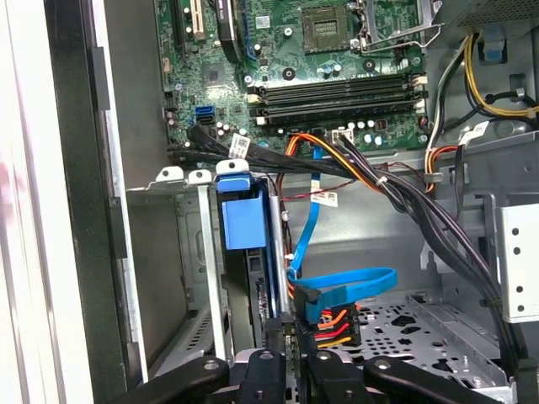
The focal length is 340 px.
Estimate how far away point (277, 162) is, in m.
0.252
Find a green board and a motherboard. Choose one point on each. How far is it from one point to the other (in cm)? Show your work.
Green board: at (205, 79), depth ≈ 31.6 cm
Motherboard: at (264, 71), depth ≈ 31.4 cm
Gap in the image plane ≈ 5.7 cm
Depth gap = 31.6 − 31.4 = 0.2 cm
Distance = √(gap in the image plane² + depth gap²) = √(5.7² + 0.2²) = 5.7 cm
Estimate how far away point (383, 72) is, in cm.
31.0
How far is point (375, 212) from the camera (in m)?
0.333
